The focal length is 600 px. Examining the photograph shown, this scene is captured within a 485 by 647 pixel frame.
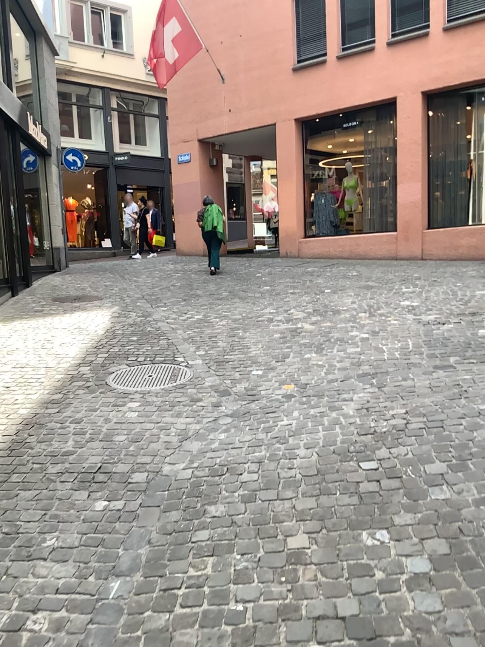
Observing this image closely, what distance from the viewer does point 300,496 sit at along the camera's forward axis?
2882mm

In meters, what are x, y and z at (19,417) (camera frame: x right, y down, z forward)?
(-1.55, 0.65, 4.18)

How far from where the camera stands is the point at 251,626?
2.07 m

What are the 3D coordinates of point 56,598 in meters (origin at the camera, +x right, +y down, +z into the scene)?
(-0.72, 1.06, 2.32)

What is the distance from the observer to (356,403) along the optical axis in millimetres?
4004

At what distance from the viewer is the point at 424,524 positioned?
8.23 feet

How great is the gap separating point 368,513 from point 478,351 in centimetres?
252

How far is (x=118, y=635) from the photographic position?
2.10m

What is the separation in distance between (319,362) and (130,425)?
1.75m

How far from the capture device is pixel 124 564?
251cm

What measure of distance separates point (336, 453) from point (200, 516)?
2.83 feet

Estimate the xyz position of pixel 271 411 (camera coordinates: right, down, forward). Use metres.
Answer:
(0.20, 0.59, 4.05)

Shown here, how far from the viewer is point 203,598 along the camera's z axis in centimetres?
224

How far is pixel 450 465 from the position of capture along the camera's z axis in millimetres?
2962

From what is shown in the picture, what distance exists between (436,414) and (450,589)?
1.61 m

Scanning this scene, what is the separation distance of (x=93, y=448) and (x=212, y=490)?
3.16ft

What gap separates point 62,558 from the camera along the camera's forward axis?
2.57 metres
